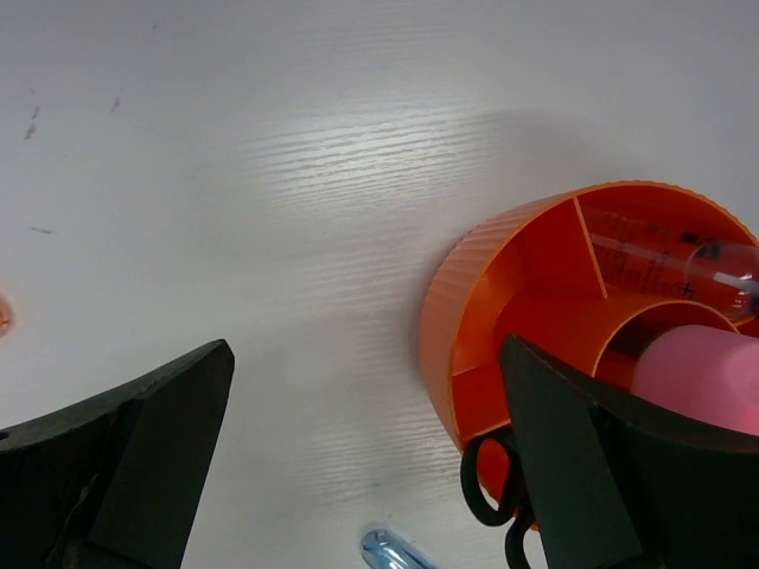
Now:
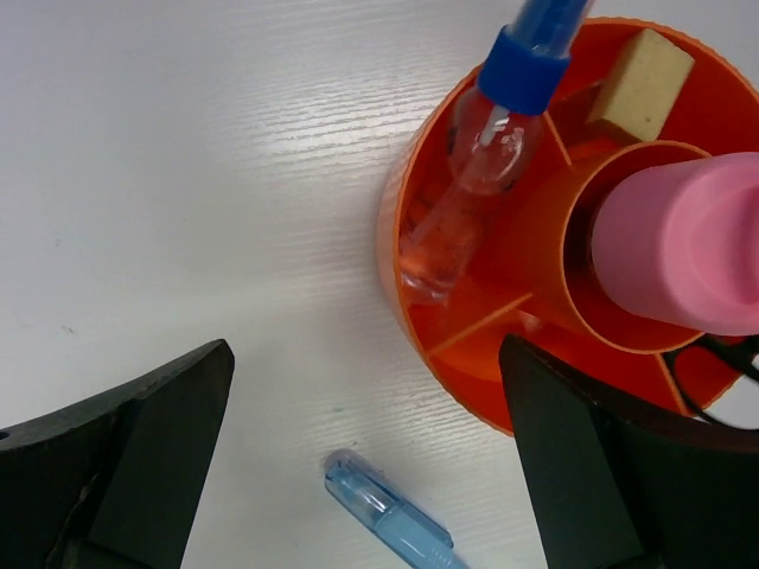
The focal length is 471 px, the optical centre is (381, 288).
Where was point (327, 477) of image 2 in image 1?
[365, 547]
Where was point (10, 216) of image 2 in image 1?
[94, 306]
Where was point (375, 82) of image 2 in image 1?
[419, 192]
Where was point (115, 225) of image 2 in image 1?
[185, 315]
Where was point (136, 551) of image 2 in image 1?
on the gripper
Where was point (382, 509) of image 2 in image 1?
out of view
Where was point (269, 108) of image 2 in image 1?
[326, 214]
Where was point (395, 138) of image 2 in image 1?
[435, 241]
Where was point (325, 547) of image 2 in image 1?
out of view
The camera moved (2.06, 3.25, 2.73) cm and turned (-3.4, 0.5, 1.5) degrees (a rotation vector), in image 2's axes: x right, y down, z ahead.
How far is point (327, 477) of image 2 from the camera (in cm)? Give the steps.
In image 1: (365, 547)
Lens distortion: small
Corrected for the turn = (365, 547) rotated by (3.4, -0.5, -1.5) degrees = (368, 512)
Shift in x = 368 − 327 = 41 px
Pixels from centre = 368 − 381 = -13 px
Depth = (focal length × move right − pixels from centre × move ahead) / shift = (471 × 2.06 − (-13) × 2.73) / 41 = (970.26 − (-35.49)) / 41 = 1005.75 / 41 = 24.5 cm
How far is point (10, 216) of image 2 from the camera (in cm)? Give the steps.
In image 1: (94, 306)
Lens distortion: small
Corrected for the turn = (94, 306) rotated by (3.4, -0.5, -1.5) degrees = (89, 286)
Shift in x = 89 − 10 = 79 px
Pixels from centre = 89 − 381 = -292 px
Depth = (focal length × move right − pixels from centre × move ahead) / shift = (471 × 2.06 − (-292) × 2.73) / 79 = (970.26 − (-797.16)) / 79 = 1767.42 / 79 = 22.4 cm
